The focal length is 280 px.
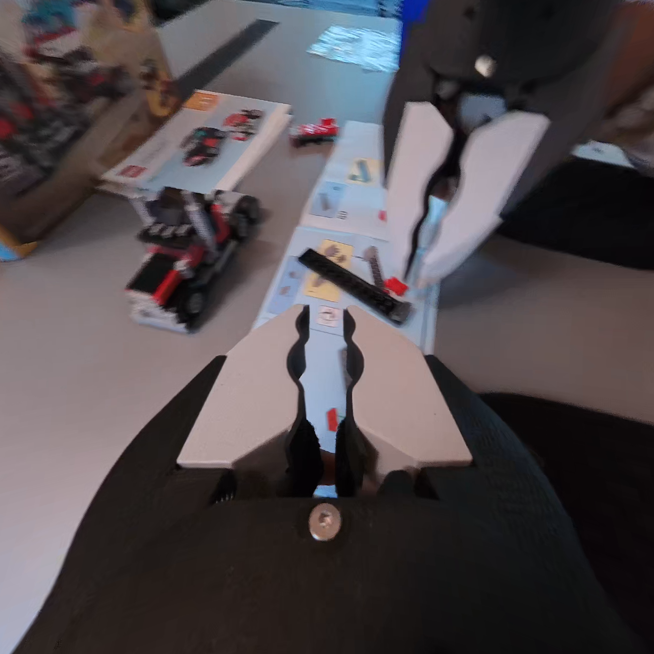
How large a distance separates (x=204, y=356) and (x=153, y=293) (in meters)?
0.050

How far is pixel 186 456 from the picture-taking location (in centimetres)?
6.4

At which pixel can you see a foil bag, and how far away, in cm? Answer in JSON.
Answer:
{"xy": [355, 50], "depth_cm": 45.8}

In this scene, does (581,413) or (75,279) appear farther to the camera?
(75,279)

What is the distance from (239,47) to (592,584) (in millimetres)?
673

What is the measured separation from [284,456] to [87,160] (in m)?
0.338

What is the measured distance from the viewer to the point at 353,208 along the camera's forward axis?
0.870 feet

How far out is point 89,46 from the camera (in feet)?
0.783

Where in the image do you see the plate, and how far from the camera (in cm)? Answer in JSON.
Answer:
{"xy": [348, 284], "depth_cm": 21.3}

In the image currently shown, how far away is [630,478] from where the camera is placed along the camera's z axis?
139 mm

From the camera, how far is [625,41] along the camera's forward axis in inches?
4.90

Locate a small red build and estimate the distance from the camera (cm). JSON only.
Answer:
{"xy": [315, 131], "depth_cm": 31.5}

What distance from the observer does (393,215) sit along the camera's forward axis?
16.3 cm

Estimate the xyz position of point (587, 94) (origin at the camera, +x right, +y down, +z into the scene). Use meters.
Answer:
(0.103, -0.092, 0.111)

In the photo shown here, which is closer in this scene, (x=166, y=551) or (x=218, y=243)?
(x=166, y=551)

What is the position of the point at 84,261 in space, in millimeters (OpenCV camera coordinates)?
(-199, -54, 230)

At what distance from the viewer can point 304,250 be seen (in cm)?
23.8

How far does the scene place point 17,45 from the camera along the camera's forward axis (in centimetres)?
19.6

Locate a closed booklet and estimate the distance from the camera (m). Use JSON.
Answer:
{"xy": [211, 147], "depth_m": 0.311}

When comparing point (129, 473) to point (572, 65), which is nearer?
point (129, 473)

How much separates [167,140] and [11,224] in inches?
6.90
